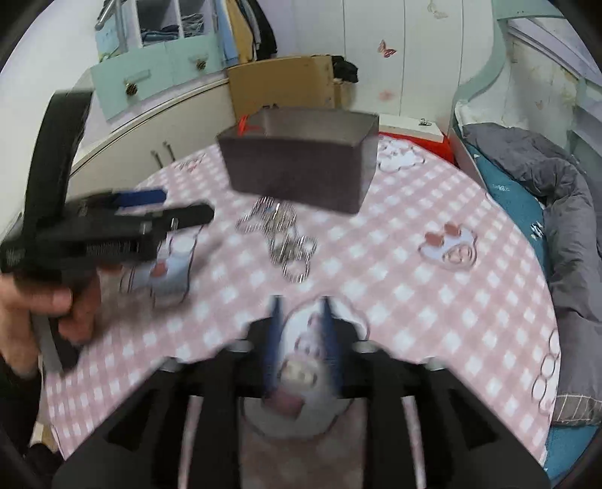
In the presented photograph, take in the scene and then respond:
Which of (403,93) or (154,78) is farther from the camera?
(403,93)

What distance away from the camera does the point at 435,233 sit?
177mm

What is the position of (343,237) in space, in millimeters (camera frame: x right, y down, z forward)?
(35, -6, 185)

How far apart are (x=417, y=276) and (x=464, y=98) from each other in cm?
166.7

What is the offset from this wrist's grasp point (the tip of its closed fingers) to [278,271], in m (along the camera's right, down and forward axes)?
(-0.017, -0.018, 0.039)

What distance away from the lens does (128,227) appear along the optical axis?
0.097 m

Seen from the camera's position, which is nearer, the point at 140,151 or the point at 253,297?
the point at 253,297

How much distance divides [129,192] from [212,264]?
119 mm

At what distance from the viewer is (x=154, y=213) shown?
0.385ft

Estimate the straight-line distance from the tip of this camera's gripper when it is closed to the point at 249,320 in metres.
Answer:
0.039

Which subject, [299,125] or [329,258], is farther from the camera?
[299,125]

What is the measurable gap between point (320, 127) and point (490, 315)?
0.818 feet

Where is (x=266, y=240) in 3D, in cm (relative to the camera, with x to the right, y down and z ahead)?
(-2.8, -0.4, 19.1)

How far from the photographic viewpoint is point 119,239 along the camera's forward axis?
0.092 metres

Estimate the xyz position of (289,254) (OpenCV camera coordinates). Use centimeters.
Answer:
(-0.8, 0.7, 17.8)

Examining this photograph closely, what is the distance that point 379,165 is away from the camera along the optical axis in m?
0.255

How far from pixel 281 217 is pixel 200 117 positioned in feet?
3.041

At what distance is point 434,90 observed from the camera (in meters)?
1.108

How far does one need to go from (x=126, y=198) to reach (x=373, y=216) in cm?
23.7

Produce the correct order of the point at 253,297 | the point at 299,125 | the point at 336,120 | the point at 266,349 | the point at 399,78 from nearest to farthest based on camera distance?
the point at 266,349 < the point at 253,297 < the point at 336,120 < the point at 299,125 < the point at 399,78

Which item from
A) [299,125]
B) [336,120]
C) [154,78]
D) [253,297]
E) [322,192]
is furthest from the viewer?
[154,78]

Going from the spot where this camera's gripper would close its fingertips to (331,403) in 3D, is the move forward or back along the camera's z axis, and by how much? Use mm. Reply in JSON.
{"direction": "back", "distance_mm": 26}

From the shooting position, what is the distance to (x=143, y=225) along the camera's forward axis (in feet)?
0.332

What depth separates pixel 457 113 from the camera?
1.068m

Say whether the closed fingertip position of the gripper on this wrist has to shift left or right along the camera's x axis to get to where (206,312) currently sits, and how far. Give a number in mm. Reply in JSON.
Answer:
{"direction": "left", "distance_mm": 67}

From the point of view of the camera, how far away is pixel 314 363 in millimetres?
121

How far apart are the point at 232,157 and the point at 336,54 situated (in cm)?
156.4
